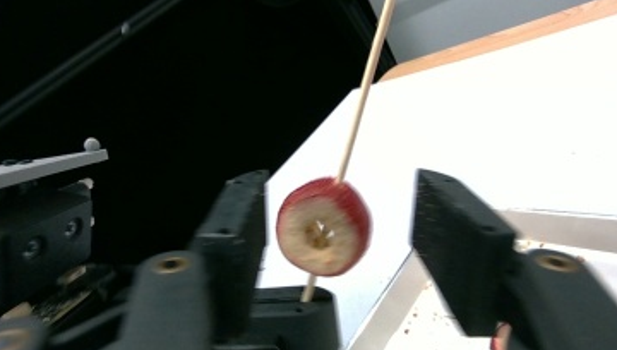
pixel (511, 62) depth from viewpoint = 0.368 meters.
less depth (pixel (4, 55) vs pixel (415, 340)) = Pixel (415, 340).
camera proximity pixel (395, 278) vs pixel (12, 86) = Pixel (395, 278).
far object pixel (549, 138) vs pixel (273, 193) = Pixel (273, 193).
point-to-point distance pixel (549, 138)–pixel (415, 340) = 0.167 meters.
pixel (273, 193) distance from pixel (511, 62) = 0.311 meters.
